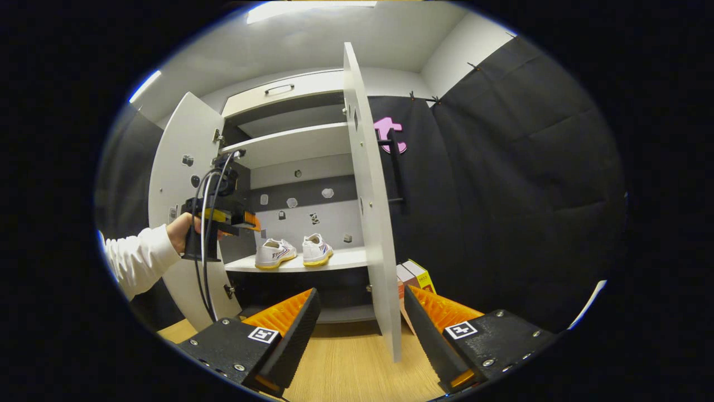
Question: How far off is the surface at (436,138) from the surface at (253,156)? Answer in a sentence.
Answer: The actual distance between the surface at (253,156) and the surface at (436,138) is close to 105.1 centimeters.

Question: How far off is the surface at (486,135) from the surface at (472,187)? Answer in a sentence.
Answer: The actual distance between the surface at (472,187) and the surface at (486,135) is close to 35.9 centimeters.

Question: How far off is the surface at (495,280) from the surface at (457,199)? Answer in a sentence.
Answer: The actual distance between the surface at (457,199) and the surface at (495,280) is close to 60.1 centimeters.

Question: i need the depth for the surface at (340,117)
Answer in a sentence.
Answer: The z-distance from the camera to the surface at (340,117) is 76.0 centimeters.

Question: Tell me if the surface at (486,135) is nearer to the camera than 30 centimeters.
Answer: No.

